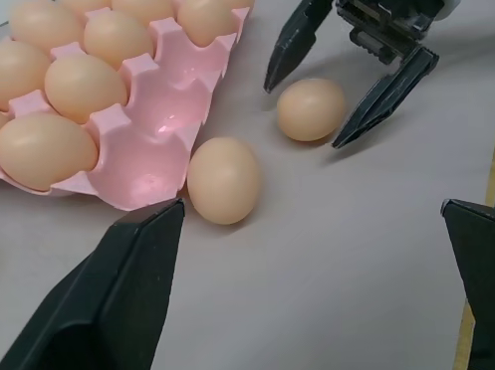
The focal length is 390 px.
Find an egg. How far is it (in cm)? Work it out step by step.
Position in the image: (224, 173)
Edge pixels: (224, 137), (224, 224)
Span in the image = 224 − 137 = 87 px
True span ≈ 4.5 cm
Distance = focal length × true span / span in the image = 390 × 4.5 / 87 = 20.2 cm
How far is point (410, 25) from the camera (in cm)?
22.6
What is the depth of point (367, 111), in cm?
21.9
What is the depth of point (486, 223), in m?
0.084
